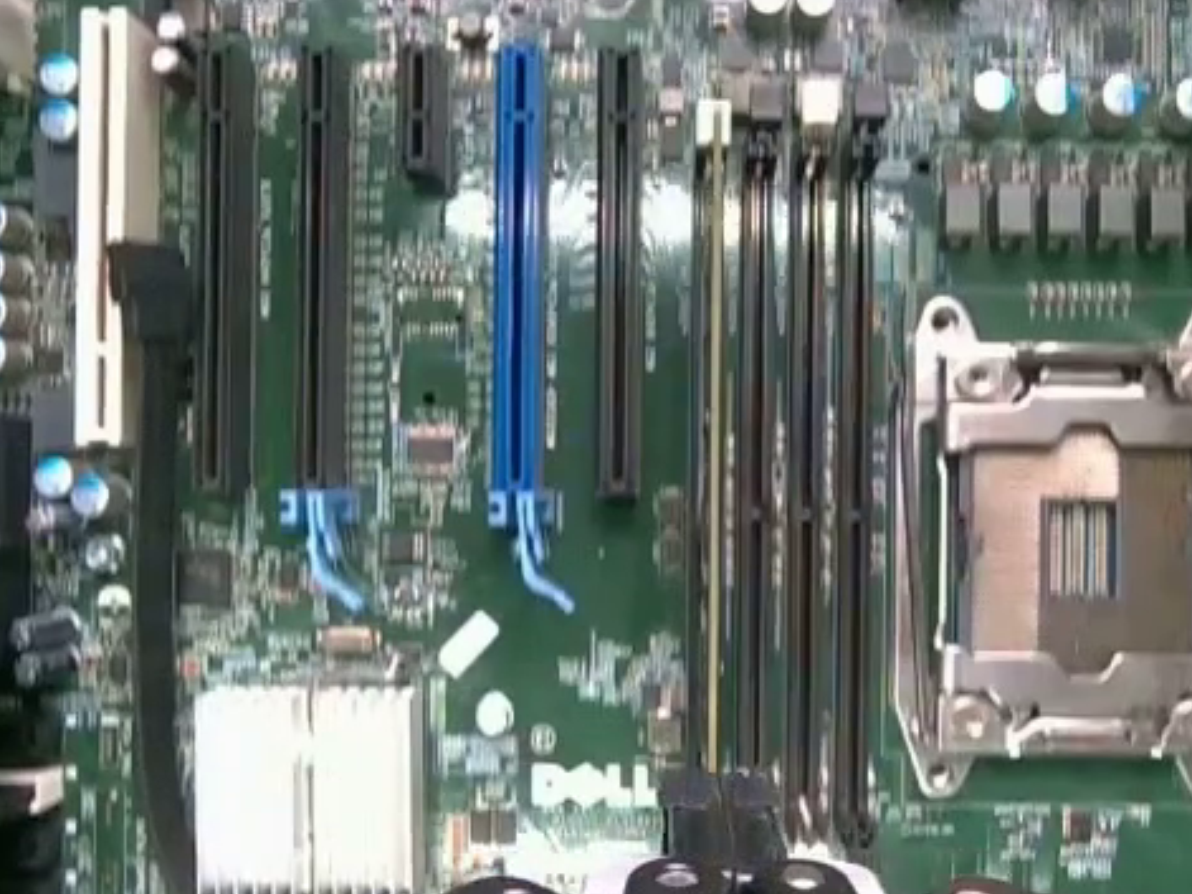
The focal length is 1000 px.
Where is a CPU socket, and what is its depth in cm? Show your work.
Pixel: (1086, 543)
Edges: (1080, 345), (1080, 755)
Apparent span = 755 − 345 = 410 px
True span ≈ 8.4 cm
Depth = focal length × true span / apparent span = 1000 × 8.4 / 410 = 20.5 cm
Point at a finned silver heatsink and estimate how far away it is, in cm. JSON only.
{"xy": [307, 793], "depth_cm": 20.1}
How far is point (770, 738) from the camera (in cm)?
20.5
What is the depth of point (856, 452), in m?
0.21
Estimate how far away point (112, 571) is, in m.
0.21
